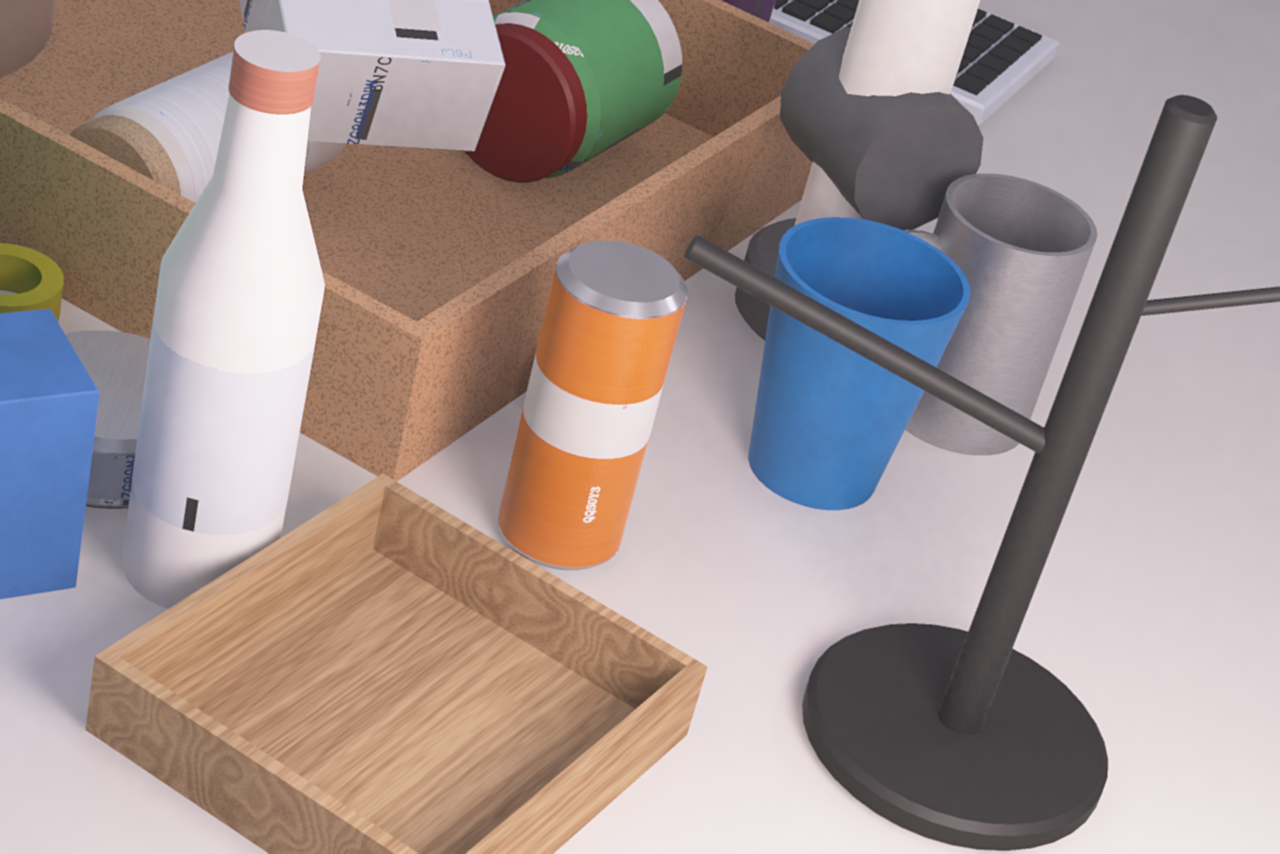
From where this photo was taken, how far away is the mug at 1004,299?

116.8 centimetres

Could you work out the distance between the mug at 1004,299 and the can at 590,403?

23.9 centimetres

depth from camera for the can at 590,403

102.4 centimetres

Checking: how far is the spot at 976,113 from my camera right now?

150.3 centimetres

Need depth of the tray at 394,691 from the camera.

98.6 centimetres

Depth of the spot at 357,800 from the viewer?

93.3 centimetres

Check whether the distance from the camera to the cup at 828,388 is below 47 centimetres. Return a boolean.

false

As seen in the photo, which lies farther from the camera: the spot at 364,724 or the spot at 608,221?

the spot at 608,221

